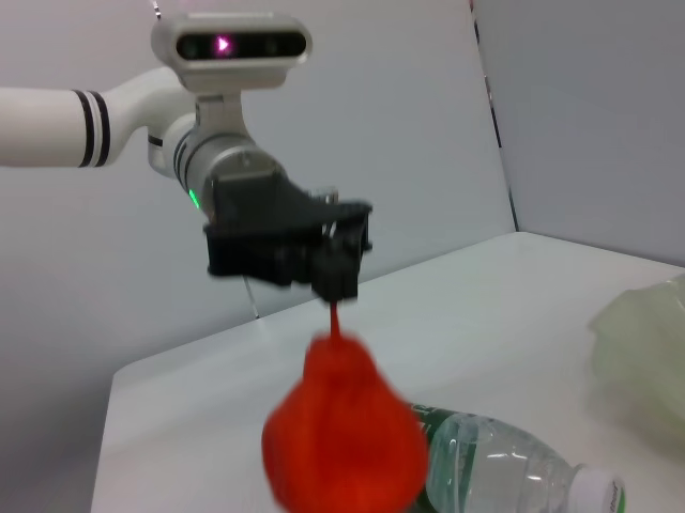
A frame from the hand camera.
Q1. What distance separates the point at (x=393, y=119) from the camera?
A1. 895 mm

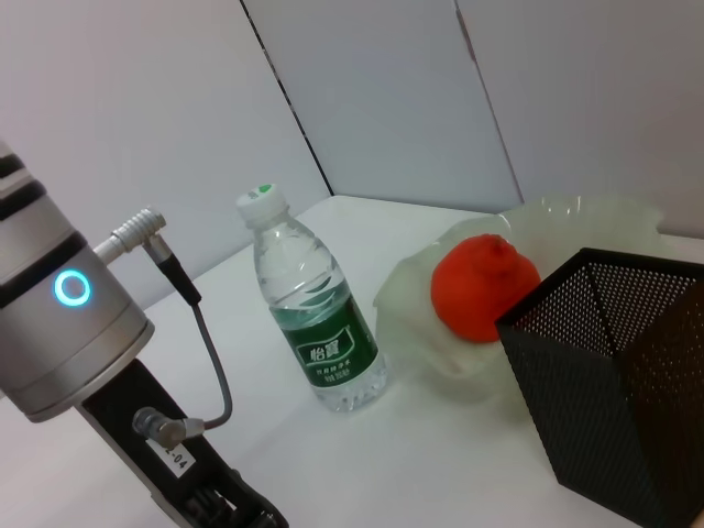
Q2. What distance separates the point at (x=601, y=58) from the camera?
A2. 510 mm

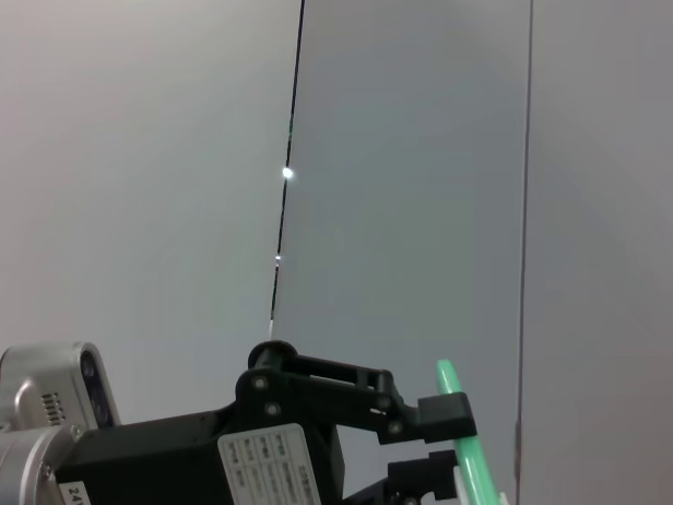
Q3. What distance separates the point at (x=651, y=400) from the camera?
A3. 495 mm

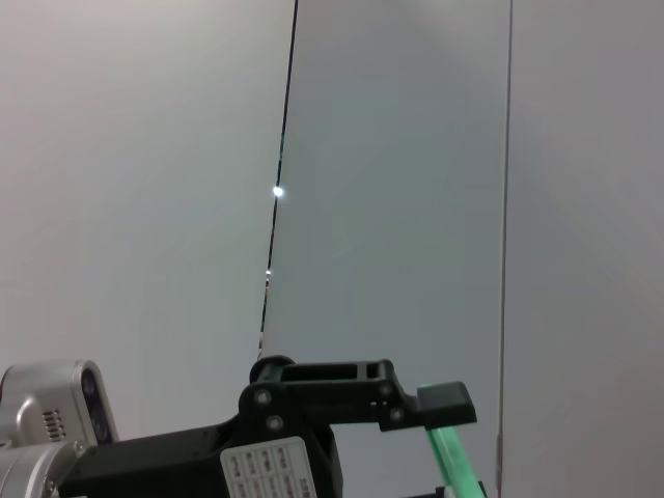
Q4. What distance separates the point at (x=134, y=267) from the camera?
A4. 794 mm

